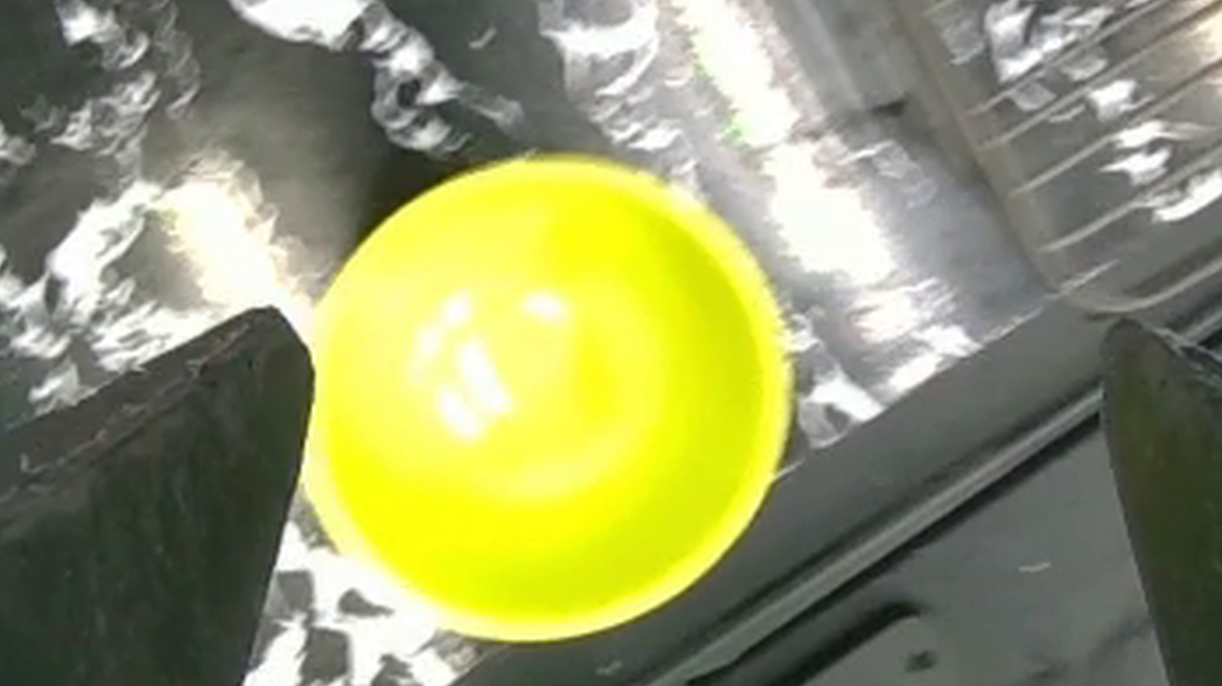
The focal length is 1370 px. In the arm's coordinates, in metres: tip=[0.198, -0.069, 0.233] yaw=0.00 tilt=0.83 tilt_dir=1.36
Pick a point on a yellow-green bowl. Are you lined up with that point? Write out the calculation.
Yellow-green bowl: at (537, 397)
Spot straight below the gripper: (547, 198)
Offset right in the image: about 0.000 m
Offset up in the image: about -0.053 m
Image right, in the arm's axes = (cos(yaw), sin(yaw)) = (cos(0.00), sin(0.00)) = (1.000, 0.000)
Image up, in the arm's axes = (-sin(yaw), cos(yaw)) = (0.000, 1.000)
Move = offset right * image right + offset up * image up = 0.000 * (1.000, 0.000) + (-0.053) * (0.000, 1.000) = (0.000, -0.053) m
Goal = tip + move = (0.198, -0.069) + (0.000, -0.053) = (0.198, -0.122) m
Distance to move = sqrt(0.000^2 + (-0.053)^2) = 0.053 m
Lined up (within 0.02 m)? 0.053 >= 0.02, so no
